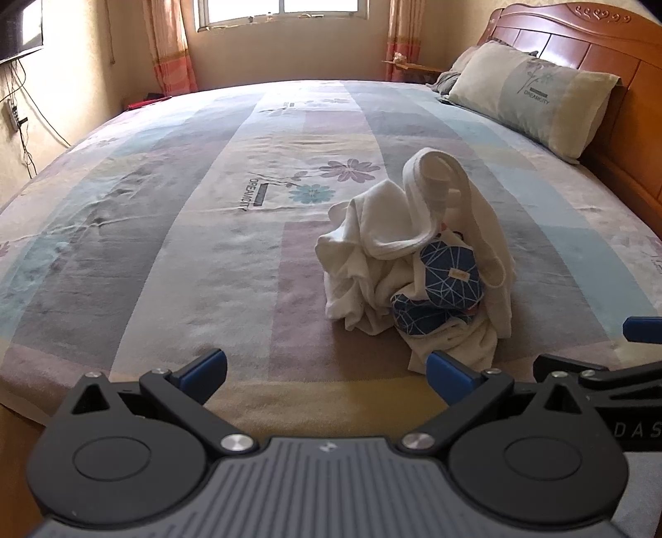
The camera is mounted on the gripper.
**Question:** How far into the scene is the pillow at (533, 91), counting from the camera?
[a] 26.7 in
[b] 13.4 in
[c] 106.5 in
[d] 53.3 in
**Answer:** [a]

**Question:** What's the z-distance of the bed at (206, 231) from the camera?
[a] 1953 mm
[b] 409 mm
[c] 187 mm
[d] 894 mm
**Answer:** [b]

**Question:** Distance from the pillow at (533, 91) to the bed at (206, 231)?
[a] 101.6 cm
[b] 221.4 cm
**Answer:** [a]

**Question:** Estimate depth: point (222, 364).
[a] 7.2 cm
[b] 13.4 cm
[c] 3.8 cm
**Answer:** [b]

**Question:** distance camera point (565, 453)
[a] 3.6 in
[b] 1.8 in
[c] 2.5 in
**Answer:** [b]

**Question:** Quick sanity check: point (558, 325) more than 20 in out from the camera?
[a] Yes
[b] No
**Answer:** [b]

